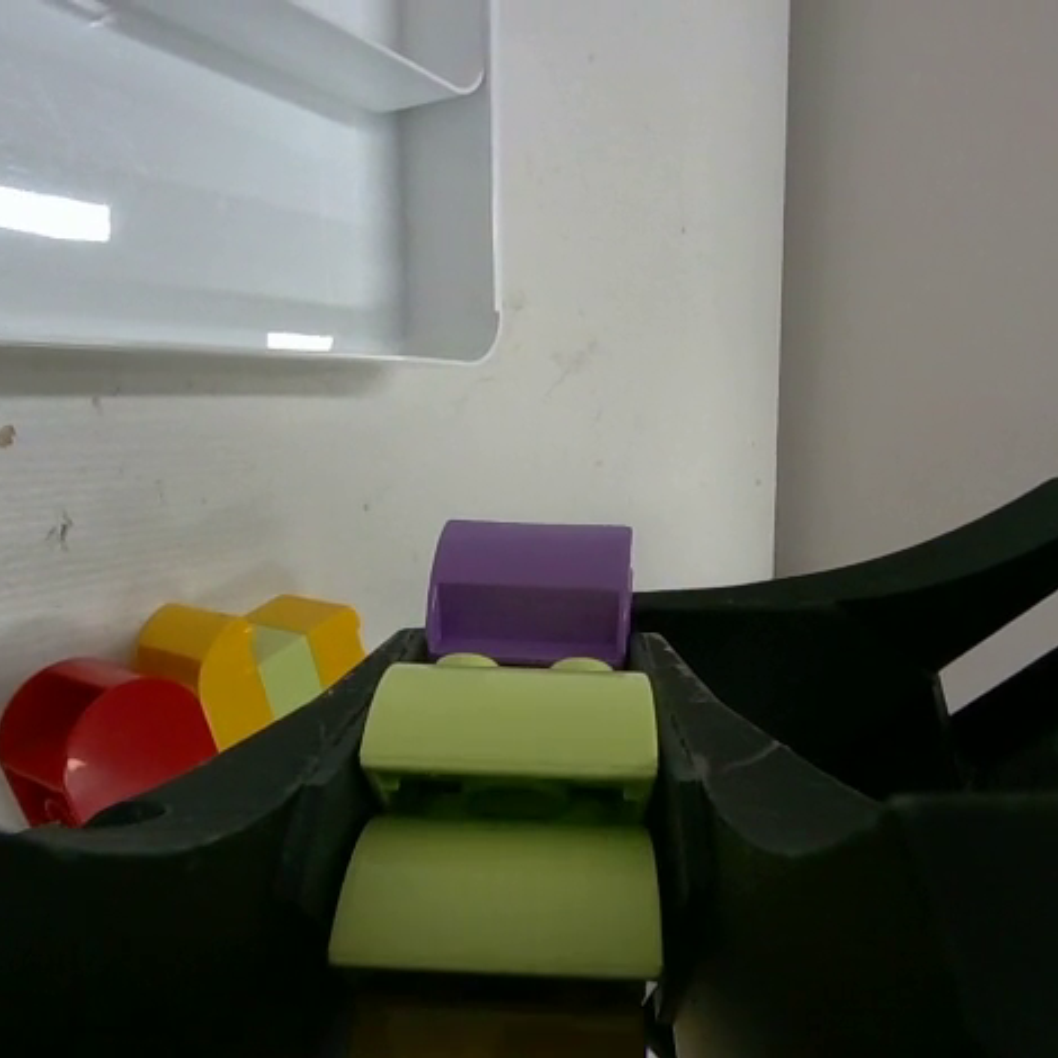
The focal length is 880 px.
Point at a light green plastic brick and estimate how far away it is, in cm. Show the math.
Location: (478, 899)
Edges: (343, 890), (658, 905)
Apparent span = sqrt((658 - 343)**2 + (905 - 890)**2) = 315 px
Actual span ~ 3.1 cm
Distance = focal length * actual span / apparent span = 880 * 3.1 / 315 = 8.7 cm
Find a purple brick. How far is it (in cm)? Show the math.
Location: (523, 595)
Edges: (432, 590), (632, 597)
Apparent span = sqrt((632 - 432)**2 + (597 - 590)**2) = 200 px
Actual span ~ 3.2 cm
Distance = focal length * actual span / apparent span = 880 * 3.2 / 200 = 14.1 cm
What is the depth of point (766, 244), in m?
0.631
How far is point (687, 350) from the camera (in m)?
0.535
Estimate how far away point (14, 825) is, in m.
0.223
